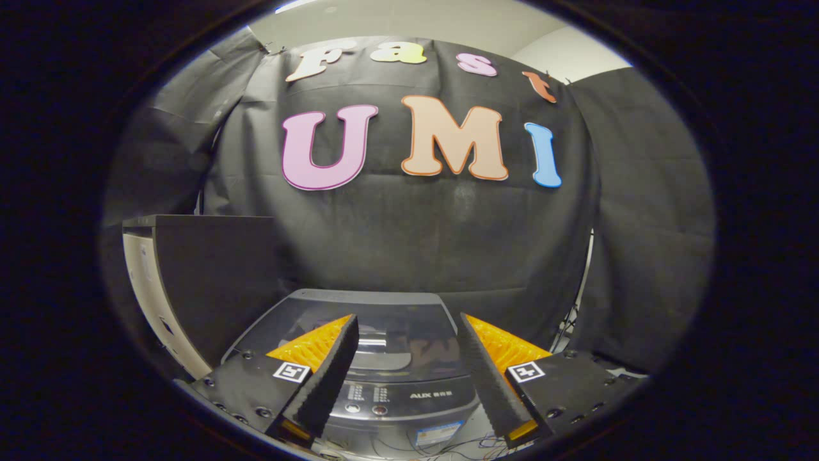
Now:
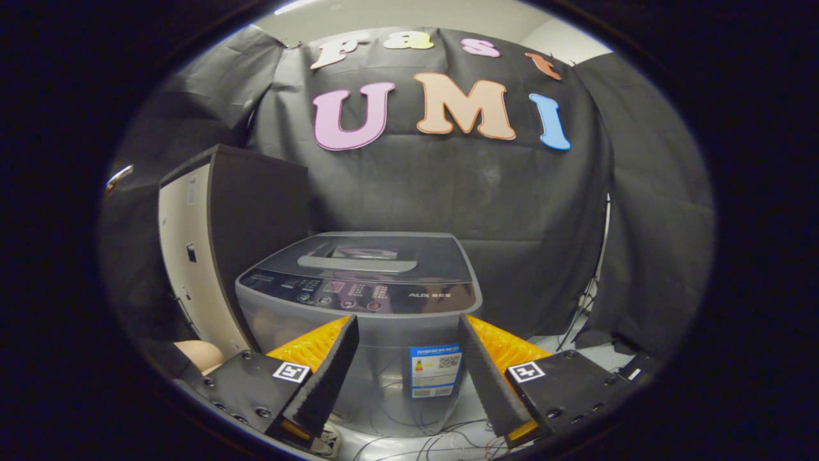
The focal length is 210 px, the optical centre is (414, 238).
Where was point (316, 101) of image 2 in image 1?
[286, 124]
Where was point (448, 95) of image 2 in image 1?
[439, 125]
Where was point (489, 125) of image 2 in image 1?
[481, 164]
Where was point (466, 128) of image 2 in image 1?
[456, 168]
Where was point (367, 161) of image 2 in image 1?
[342, 205]
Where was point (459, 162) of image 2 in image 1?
[446, 209]
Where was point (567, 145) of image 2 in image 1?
[558, 181]
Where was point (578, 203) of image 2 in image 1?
[565, 243]
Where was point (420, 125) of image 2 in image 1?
[404, 165]
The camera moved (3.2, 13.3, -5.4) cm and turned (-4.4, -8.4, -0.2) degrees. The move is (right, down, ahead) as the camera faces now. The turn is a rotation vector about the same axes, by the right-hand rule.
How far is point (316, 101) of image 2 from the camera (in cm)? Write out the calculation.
Same point in image 1: (286, 124)
Lens distortion: too large to triangulate
Depth by eye: about 55.3 cm
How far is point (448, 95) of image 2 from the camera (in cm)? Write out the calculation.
Same point in image 1: (439, 125)
Lens distortion: too large to triangulate
Depth by eye: about 52.6 cm
